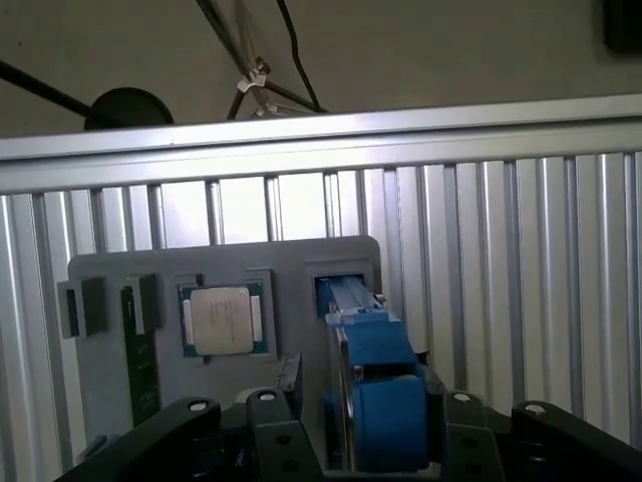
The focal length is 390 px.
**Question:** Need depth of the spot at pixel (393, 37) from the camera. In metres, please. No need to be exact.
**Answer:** 1.05 m or so.

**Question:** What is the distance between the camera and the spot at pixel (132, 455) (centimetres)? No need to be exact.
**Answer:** 8 cm, roughly.

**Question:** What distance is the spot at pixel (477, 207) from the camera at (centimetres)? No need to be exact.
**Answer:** About 26 cm.

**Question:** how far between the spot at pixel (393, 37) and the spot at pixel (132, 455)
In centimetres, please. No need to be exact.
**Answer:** Straight line: 117 cm.

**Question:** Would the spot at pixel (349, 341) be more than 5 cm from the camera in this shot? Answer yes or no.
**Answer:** Yes

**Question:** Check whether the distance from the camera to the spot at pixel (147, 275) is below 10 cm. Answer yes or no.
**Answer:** No

